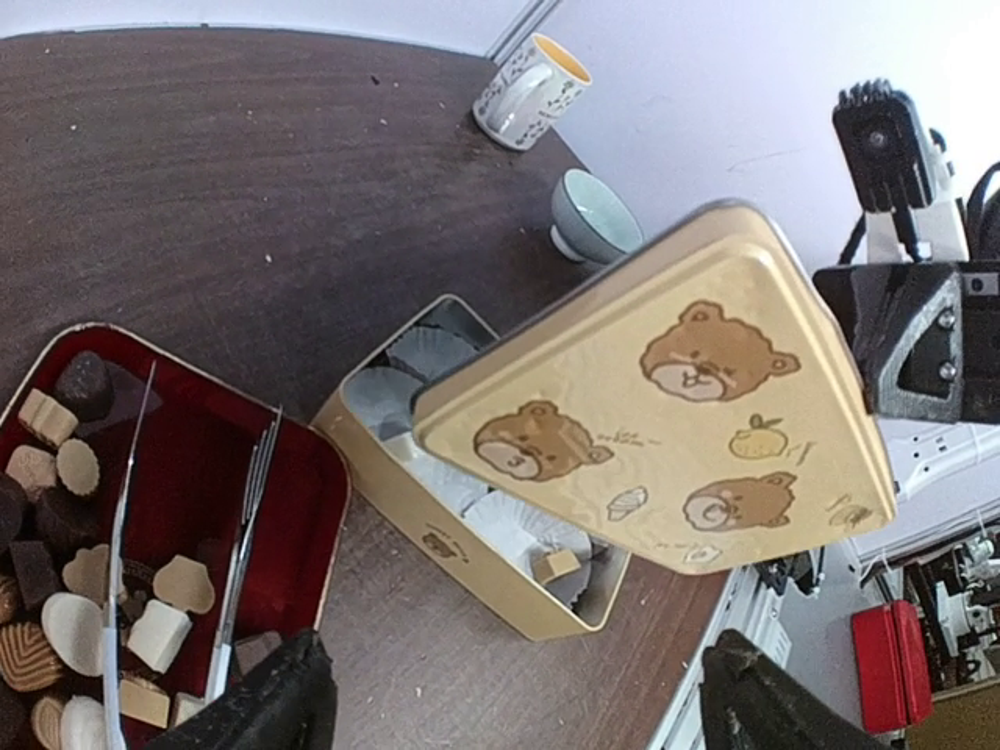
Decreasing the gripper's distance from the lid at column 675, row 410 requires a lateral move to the right.
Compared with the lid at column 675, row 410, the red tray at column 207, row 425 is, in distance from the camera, farther.
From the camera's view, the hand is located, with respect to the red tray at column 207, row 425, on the right.
